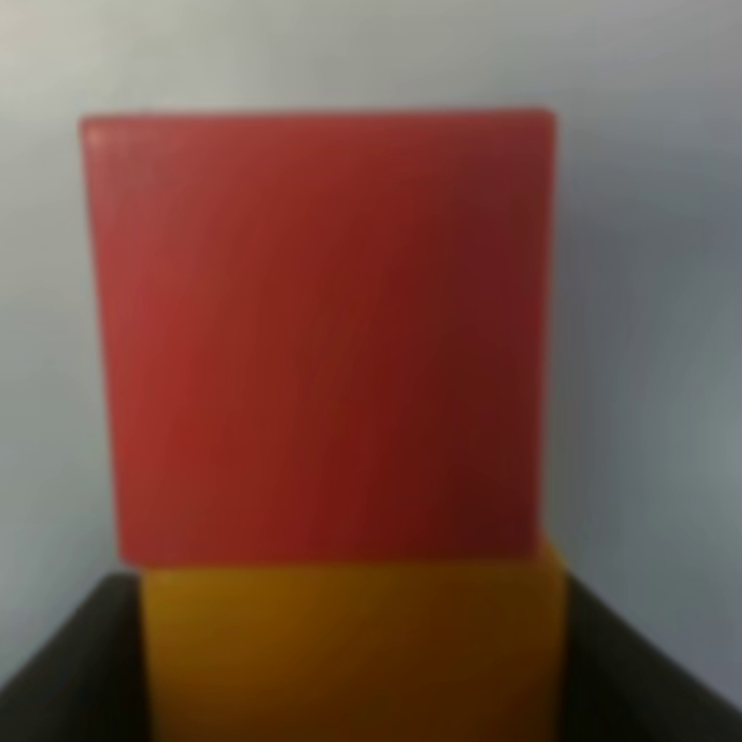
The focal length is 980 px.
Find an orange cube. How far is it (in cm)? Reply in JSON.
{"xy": [352, 659], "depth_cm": 10.0}
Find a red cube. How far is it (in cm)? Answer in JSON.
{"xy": [319, 332], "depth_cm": 8.8}
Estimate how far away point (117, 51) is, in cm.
10.9
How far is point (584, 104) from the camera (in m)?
0.114
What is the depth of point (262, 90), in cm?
11.1
